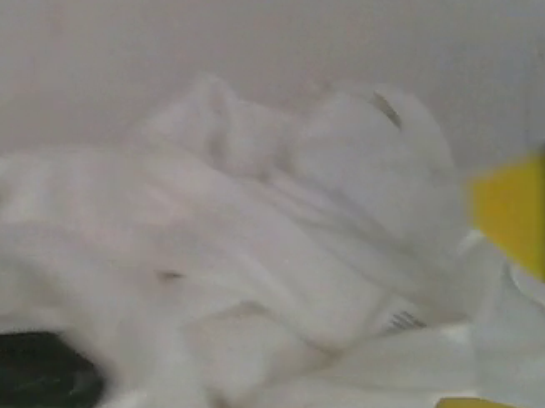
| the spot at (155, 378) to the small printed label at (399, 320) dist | 108mm |
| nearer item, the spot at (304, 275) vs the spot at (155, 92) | The spot at (304, 275) |
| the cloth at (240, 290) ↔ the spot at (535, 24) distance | 284mm |
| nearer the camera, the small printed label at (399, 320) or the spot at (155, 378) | The spot at (155, 378) |
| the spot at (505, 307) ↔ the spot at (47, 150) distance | 240mm |
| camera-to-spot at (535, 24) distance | 413mm |
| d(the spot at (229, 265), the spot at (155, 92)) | 105mm |
